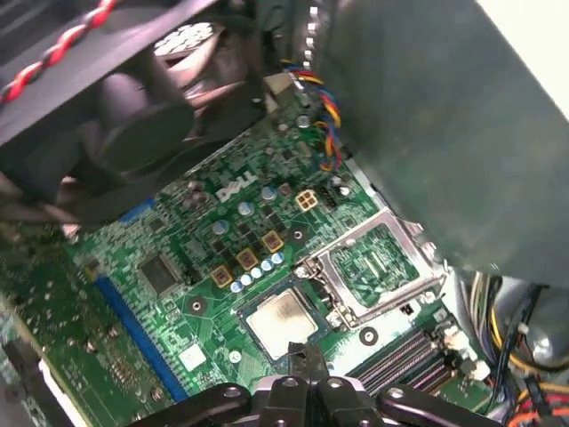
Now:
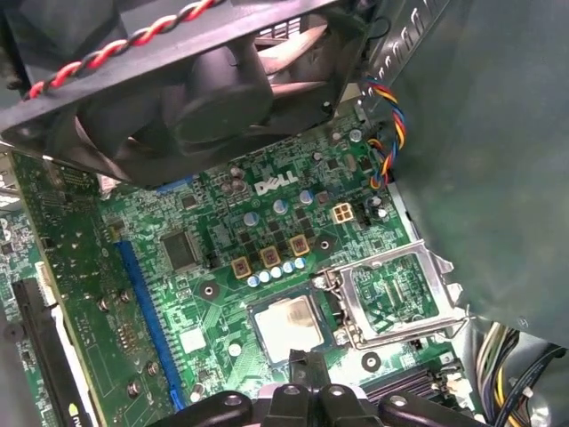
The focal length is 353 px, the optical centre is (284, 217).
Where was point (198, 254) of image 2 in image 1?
[178, 273]
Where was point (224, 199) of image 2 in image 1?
[190, 214]
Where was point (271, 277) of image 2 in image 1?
[253, 279]
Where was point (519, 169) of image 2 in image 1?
[446, 122]
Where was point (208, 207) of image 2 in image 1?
[176, 226]
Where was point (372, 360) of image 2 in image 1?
[370, 334]
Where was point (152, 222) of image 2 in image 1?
[126, 253]
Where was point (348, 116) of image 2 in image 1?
[292, 104]
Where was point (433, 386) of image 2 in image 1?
[432, 345]
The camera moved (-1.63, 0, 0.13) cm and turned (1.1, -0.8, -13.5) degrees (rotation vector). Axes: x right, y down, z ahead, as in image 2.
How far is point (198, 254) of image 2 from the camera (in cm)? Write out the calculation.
In image 1: (178, 273)
Lens distortion: small
Corrected for the turn = (178, 273) rotated by (-1.1, 0.8, 13.5) degrees = (172, 254)
Disparity in x = 172 - 198 = -26 px
Pixels from centre = 172 - 284 = -112 px
Depth = (focal length * move right - pixels from centre * move ahead) / disparity = (353 * (-1.63) - (-112) * 0.13) / (-26) = (-575.39 - (-14.56)) / (-26) = -560.83 / (-26) = 21.6 cm
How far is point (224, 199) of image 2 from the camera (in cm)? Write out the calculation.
In image 1: (190, 214)
Lens distortion: small
Corrected for the turn = (190, 214) rotated by (-1.1, 0.8, 13.5) degrees = (198, 200)
Disparity in x = 198 - 224 = -26 px
Pixels from centre = 198 - 284 = -86 px
Depth = (focal length * move right - pixels from centre * move ahead) / disparity = (353 * (-1.63) - (-86) * 0.13) / (-26) = (-575.39 - (-11.18)) / (-26) = -564.21 / (-26) = 21.7 cm
